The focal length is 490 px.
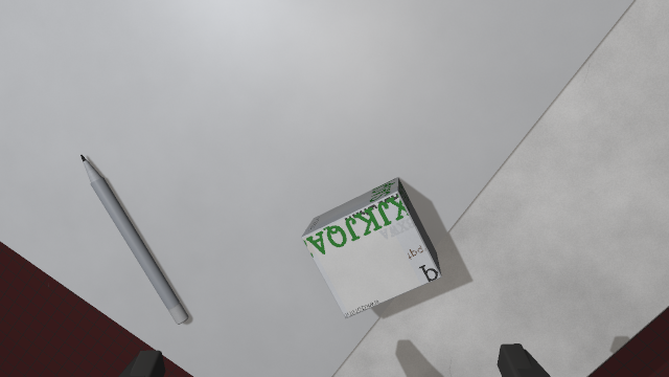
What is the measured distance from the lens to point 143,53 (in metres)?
0.311

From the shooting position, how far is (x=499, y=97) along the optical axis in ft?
0.945

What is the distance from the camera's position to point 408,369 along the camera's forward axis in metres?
0.334

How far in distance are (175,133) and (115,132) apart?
0.041 metres

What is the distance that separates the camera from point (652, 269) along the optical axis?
0.299 metres

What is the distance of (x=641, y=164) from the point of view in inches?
11.32

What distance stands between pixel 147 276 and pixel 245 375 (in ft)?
0.320

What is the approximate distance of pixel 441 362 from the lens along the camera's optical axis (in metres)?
0.330

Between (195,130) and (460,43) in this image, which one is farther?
(195,130)

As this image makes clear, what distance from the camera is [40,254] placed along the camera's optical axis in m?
0.351

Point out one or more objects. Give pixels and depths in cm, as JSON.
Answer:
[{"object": "pen", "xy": [135, 244], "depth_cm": 32.9}, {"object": "box", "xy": [372, 248], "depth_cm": 27.2}]

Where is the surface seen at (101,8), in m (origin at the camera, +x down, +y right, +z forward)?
(-0.113, -0.146, 0.308)

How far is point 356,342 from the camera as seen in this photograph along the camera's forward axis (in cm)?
33.2

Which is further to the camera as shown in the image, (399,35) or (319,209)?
(319,209)

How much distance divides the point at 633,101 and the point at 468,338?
0.577 ft

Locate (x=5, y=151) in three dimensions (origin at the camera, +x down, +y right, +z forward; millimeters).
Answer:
(-26, -226, 337)

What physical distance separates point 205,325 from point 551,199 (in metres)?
0.244
